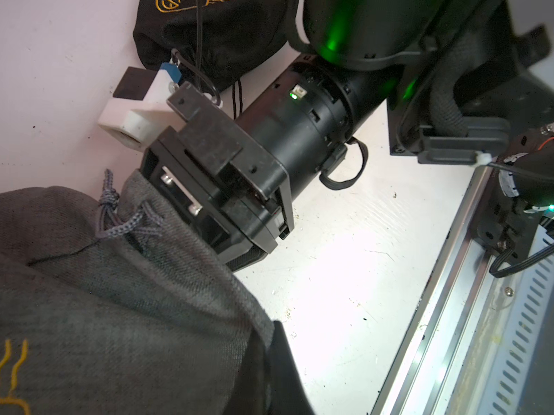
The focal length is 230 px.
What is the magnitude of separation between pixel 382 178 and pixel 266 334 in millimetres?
253

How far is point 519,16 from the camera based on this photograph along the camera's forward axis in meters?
0.089

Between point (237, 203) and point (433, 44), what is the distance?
0.108m

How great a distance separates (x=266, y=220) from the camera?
0.103 meters

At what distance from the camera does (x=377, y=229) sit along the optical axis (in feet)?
0.896

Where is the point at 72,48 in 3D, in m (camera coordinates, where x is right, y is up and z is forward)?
(-0.230, 0.168, 0.247)

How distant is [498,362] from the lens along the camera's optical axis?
0.869ft

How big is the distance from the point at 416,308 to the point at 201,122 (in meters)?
0.282

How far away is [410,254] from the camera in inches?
10.83

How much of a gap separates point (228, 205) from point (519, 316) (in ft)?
1.193

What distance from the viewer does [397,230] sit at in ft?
0.911

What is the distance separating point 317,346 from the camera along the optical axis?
0.775ft

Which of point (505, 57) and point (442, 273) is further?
point (442, 273)

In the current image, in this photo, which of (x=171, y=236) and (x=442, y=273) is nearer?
(x=171, y=236)

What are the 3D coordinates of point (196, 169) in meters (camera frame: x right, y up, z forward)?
(-0.038, 0.017, 0.107)

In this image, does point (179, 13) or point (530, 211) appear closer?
point (179, 13)

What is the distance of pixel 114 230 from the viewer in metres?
0.097
